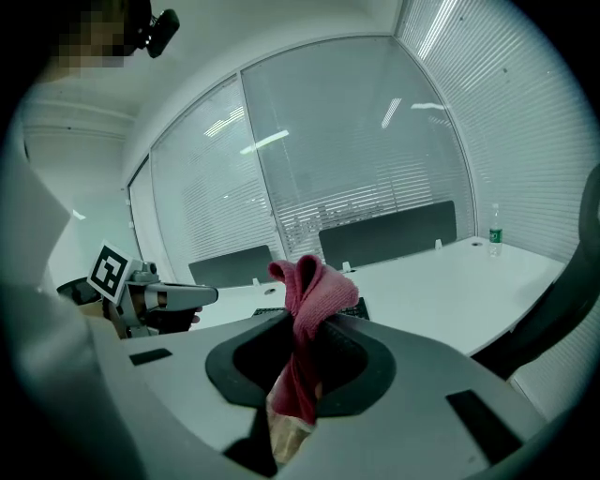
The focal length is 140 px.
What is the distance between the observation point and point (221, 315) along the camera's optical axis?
61.2 cm

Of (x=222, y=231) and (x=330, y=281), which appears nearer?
(x=330, y=281)

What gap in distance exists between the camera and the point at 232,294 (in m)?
0.832

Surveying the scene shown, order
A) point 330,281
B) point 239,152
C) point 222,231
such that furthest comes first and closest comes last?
point 222,231
point 239,152
point 330,281

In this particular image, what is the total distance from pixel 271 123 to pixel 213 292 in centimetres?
95.5

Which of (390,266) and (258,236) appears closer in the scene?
(390,266)

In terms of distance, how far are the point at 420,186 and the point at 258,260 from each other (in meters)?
1.040

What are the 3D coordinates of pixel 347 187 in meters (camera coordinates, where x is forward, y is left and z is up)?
(0.709, -0.238, 0.291)

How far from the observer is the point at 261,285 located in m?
0.879

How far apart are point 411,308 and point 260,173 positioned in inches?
37.22

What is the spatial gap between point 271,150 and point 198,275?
42.53 inches

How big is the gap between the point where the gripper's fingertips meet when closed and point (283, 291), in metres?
0.672

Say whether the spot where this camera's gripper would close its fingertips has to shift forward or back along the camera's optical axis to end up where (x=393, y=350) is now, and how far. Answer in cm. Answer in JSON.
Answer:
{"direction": "back", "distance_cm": 5.8}

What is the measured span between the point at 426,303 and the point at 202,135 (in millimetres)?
1586

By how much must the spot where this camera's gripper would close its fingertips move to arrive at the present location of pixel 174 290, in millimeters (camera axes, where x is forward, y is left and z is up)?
(43, 168, -14)

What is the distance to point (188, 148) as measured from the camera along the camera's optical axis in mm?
834

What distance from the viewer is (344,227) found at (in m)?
0.711

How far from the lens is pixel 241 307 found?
2.170 feet

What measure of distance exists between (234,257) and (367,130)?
1.104 m

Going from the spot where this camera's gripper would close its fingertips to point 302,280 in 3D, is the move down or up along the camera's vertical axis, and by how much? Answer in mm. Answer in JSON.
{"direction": "up", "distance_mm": 24}

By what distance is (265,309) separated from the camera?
55.6 cm

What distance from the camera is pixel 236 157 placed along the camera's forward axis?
790 mm

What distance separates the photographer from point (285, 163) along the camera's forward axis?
747mm

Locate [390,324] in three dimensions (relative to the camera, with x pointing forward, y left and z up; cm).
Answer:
(32.9, -24.8, -23.6)

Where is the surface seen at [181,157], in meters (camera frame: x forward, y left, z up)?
(0.860, 1.010, 0.705)

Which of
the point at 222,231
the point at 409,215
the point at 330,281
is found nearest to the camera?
the point at 330,281

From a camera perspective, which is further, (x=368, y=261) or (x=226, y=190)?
(x=226, y=190)
